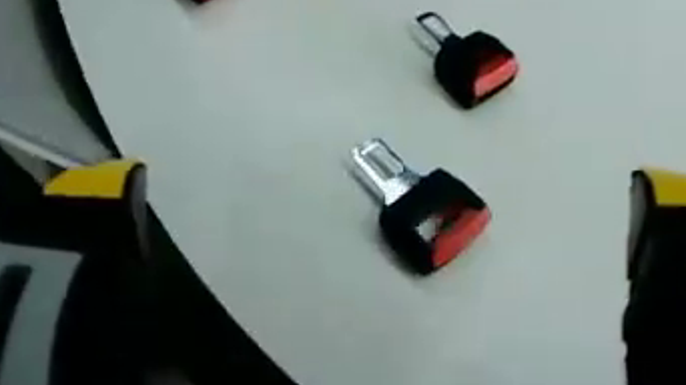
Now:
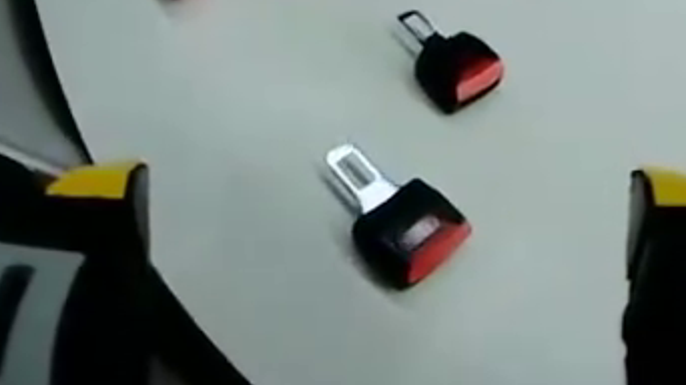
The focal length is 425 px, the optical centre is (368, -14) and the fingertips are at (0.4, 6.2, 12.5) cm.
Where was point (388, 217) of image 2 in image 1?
[411, 207]
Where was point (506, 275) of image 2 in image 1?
[525, 260]
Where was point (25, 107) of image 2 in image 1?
[54, 108]
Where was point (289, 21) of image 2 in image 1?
[312, 24]
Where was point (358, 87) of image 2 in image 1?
[378, 87]
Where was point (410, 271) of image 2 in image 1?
[434, 257]
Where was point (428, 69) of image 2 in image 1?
[446, 67]
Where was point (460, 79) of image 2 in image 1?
[477, 75]
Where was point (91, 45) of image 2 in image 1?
[118, 48]
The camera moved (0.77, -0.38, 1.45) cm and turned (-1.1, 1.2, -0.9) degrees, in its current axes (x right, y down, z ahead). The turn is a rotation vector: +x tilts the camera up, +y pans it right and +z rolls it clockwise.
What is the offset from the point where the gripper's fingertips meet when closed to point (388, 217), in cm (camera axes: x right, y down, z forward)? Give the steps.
In image 1: (411, 207)
Lens distortion: too large to triangulate
Estimated depth: about 19.4 cm
Right of the camera: about 1.0 cm
Down from the camera: about 11.8 cm
Offset = (right, down, depth) - fingertips = (1.0, 11.8, 19.4) - (0.4, 6.2, 12.5) = (0.6, 5.6, 6.9) cm
Is that point where the fingertips would close? no
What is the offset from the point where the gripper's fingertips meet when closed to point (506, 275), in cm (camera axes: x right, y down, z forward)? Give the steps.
In image 1: (525, 260)
Lens distortion: too large to triangulate
Estimated depth: about 19.0 cm
Right of the camera: about 7.8 cm
Down from the camera: about 16.4 cm
Offset = (right, down, depth) - fingertips = (7.8, 16.4, 19.0) - (0.4, 6.2, 12.5) = (7.4, 10.2, 6.5) cm
Is that point where the fingertips would close? no
